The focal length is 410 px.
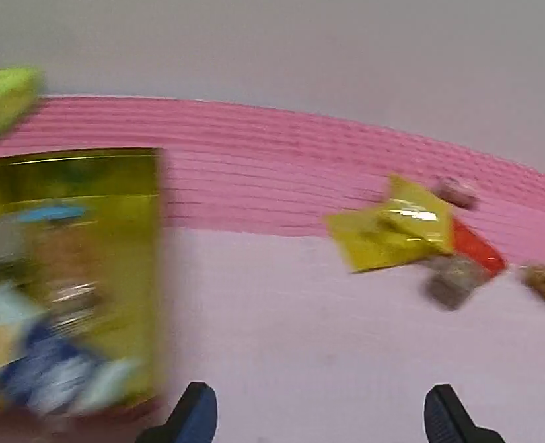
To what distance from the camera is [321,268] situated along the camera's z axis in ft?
1.004

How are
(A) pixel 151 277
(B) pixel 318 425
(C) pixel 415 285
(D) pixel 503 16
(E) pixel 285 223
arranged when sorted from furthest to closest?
(D) pixel 503 16 → (E) pixel 285 223 → (C) pixel 415 285 → (A) pixel 151 277 → (B) pixel 318 425

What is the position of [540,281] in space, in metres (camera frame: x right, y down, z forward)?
(0.253, 0.051, 0.321)

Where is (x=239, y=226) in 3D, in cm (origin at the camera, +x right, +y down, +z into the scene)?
(-2.7, 0.4, 33.6)

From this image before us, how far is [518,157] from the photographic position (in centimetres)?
60.6

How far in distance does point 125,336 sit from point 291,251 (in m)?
0.145

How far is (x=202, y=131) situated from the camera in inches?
18.67

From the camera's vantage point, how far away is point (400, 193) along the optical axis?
1.154ft

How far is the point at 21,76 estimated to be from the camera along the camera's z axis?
17.64 inches

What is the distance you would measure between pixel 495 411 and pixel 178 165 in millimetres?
355

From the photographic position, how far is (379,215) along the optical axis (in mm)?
334

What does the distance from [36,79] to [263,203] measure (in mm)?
403

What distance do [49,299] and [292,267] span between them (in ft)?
0.574

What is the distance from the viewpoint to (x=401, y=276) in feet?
1.025

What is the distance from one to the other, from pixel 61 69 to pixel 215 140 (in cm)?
30.2

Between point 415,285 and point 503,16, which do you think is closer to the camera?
point 415,285

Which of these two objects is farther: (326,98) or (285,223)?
(326,98)

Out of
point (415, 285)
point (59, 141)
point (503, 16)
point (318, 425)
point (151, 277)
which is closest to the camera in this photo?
point (318, 425)

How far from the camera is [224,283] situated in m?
0.281

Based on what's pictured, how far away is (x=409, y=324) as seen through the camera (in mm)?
272

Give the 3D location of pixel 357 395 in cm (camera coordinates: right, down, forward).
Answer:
(4.9, 10.2, 21.9)

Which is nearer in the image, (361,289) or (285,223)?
(361,289)

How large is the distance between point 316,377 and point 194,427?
0.152 meters
